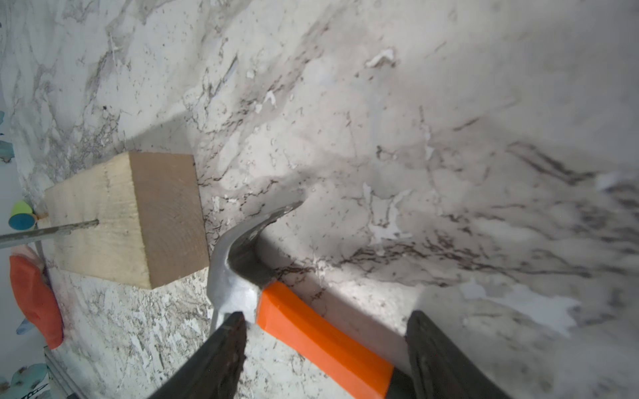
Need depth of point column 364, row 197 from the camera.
10.3 cm.
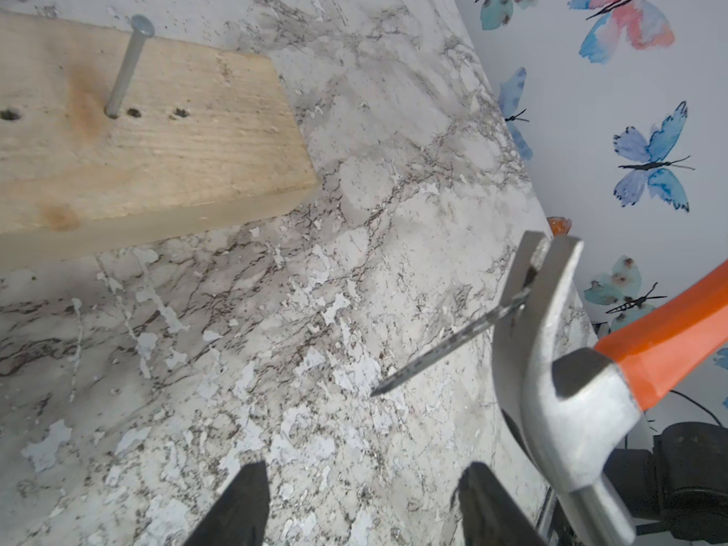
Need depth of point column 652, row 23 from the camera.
50.4 cm.
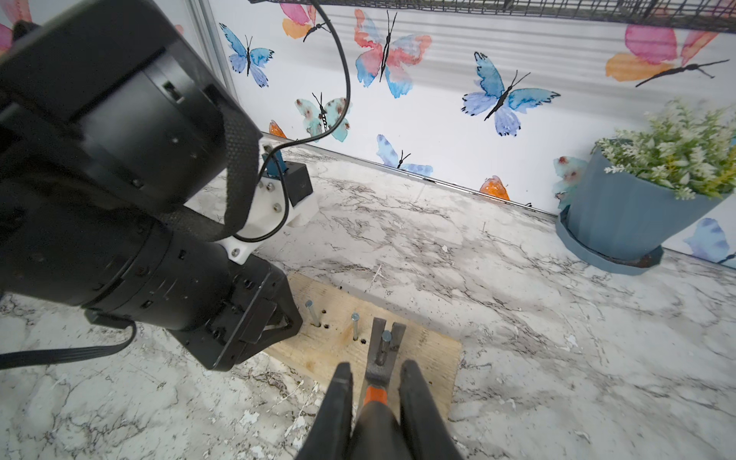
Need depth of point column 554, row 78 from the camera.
38.3 cm.
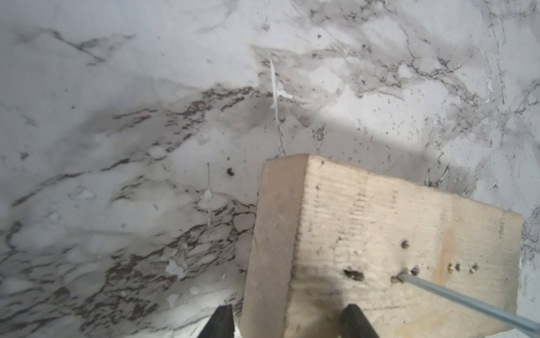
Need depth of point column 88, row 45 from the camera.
9.5 cm.
